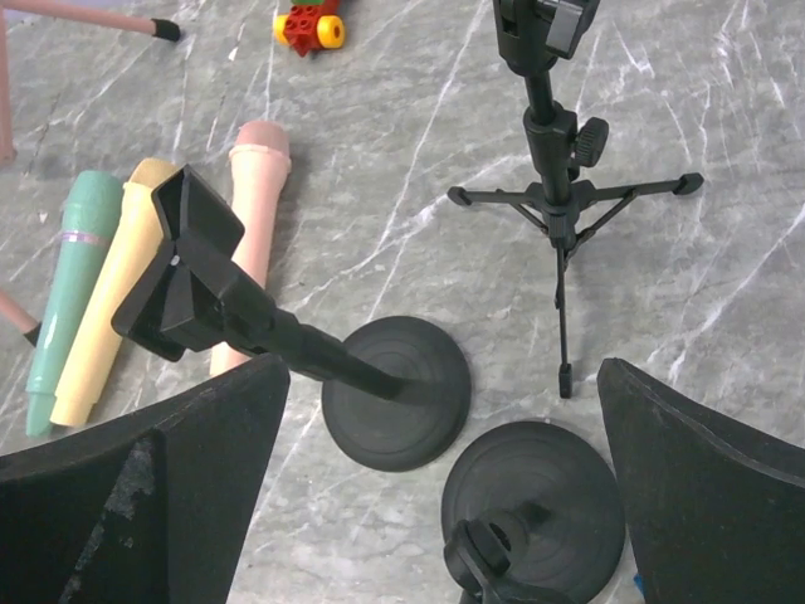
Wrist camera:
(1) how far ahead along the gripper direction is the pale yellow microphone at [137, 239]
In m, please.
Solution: 0.254m
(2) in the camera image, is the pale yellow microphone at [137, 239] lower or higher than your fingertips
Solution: Higher
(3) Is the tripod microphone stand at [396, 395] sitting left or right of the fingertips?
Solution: Left
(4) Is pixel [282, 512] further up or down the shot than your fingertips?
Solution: Down
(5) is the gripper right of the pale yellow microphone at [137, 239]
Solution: Yes
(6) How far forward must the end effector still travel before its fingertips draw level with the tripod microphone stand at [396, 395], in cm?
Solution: 11.0cm
